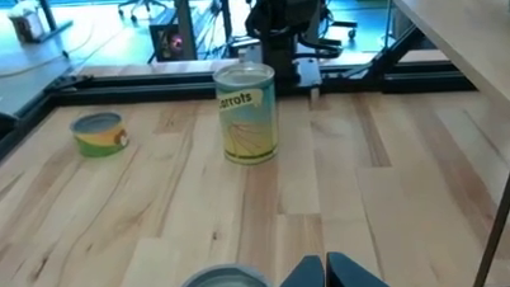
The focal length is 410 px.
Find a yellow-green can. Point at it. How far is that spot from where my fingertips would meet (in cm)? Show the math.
Where the fingertips would meet: at (321, 271), depth ≈ 11.0 cm
Yellow-green can: at (244, 80), depth ≈ 44.2 cm
Ahead = object depth - fingertip depth = 44.2 - 11.0 = 33.2 cm
Right of the fingertips ≈ -5.2 cm
Down from the fingertips ≈ -14.7 cm
Total distance = √(ahead² + right² + down²) = √(33.2² + (-5.2)² + (-14.7)²) = 36.7 cm
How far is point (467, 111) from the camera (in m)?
0.578
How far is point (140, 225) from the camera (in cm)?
40.7
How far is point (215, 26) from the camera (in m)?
2.764
